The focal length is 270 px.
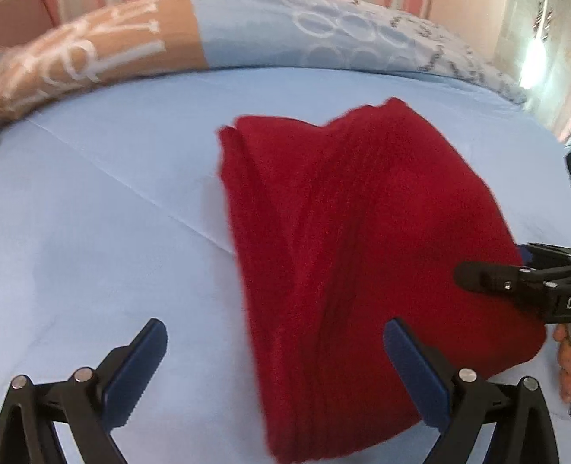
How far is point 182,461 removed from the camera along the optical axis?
3.86 inches

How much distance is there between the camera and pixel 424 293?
13.2 centimetres

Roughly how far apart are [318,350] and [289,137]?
14.3 centimetres

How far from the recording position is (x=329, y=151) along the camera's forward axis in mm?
170

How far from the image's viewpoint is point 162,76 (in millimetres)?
435

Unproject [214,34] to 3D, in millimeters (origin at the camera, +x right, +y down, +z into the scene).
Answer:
(-127, -374, 387)

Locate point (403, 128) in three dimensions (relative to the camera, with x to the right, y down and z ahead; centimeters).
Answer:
(9.7, -8.5, 19.2)

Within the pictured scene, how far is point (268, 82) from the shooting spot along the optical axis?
409 millimetres

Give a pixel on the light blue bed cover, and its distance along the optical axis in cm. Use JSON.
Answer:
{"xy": [79, 238], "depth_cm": 18.5}

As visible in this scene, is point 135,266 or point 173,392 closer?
point 173,392

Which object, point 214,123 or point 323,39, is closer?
point 214,123

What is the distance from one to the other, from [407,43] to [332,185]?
596 millimetres

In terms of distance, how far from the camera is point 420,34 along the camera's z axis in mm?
547

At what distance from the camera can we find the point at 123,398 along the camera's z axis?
0.060 metres

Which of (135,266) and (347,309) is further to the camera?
(135,266)

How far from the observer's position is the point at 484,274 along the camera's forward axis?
12.4 centimetres

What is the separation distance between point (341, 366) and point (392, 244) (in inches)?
2.90

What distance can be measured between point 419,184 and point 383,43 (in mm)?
512

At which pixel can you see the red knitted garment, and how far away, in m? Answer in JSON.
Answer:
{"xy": [359, 259], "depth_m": 0.137}
